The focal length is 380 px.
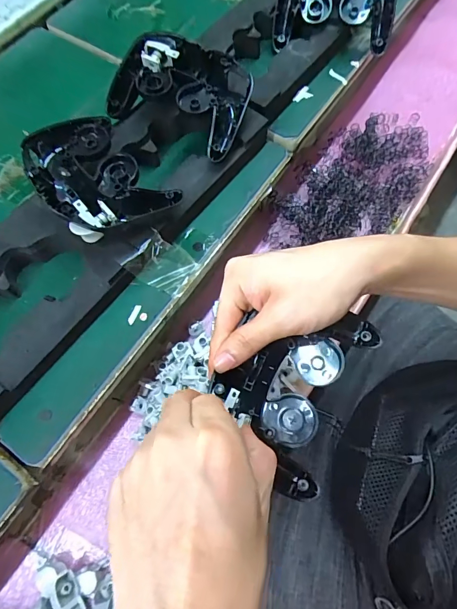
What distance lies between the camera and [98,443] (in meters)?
0.401

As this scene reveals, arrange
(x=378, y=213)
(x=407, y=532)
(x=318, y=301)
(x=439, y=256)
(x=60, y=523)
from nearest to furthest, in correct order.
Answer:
(x=318, y=301), (x=439, y=256), (x=407, y=532), (x=60, y=523), (x=378, y=213)

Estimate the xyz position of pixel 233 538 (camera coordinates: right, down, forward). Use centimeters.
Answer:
(0.2, 10.5, 17.0)

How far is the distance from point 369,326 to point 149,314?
19.3 cm

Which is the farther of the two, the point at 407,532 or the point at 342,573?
the point at 342,573

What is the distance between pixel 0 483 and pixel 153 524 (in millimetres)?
209

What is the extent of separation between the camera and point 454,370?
0.430 metres

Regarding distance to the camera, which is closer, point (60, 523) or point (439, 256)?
point (439, 256)

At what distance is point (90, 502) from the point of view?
37.9cm

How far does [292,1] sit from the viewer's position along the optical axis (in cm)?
47.0

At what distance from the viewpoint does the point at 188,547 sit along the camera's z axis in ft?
0.534

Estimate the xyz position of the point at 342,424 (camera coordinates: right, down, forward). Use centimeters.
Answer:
(13.8, 14.7, 46.0)

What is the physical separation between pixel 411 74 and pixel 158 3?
40.3cm

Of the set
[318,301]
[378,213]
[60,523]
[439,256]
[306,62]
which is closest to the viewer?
[318,301]

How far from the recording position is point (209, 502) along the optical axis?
0.563ft

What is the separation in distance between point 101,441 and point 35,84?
45.5 cm

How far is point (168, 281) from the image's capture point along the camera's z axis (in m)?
0.359

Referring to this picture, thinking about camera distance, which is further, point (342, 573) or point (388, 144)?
point (388, 144)

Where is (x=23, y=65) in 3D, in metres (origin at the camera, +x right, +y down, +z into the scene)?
(-0.271, -0.315, 0.498)

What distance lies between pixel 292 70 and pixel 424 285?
0.300 m

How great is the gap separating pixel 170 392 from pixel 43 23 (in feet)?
1.750

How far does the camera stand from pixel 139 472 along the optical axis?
0.187 meters

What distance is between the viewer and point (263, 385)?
293mm
